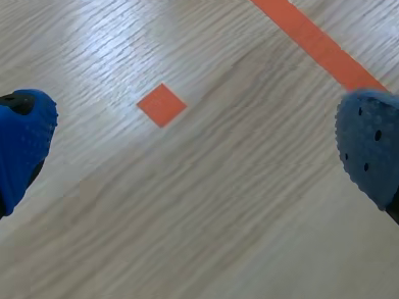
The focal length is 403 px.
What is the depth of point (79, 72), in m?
0.231
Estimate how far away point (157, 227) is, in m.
0.202
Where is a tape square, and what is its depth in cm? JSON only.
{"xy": [161, 105], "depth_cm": 22.7}
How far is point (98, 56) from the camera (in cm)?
23.5
